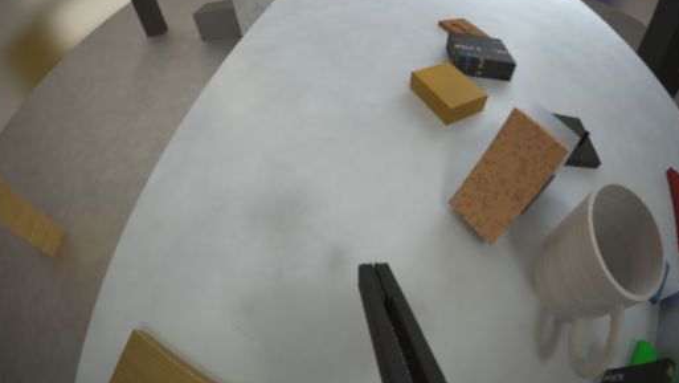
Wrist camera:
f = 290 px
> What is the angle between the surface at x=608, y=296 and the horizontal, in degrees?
about 90 deg
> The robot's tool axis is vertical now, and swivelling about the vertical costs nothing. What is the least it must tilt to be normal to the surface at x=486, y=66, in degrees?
about 89 deg
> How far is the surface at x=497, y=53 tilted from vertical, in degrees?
about 89 deg
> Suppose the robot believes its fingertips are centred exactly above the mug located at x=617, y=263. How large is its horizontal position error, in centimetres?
about 16.7 centimeters
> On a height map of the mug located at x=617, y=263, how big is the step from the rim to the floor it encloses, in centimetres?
about 6.8 centimeters
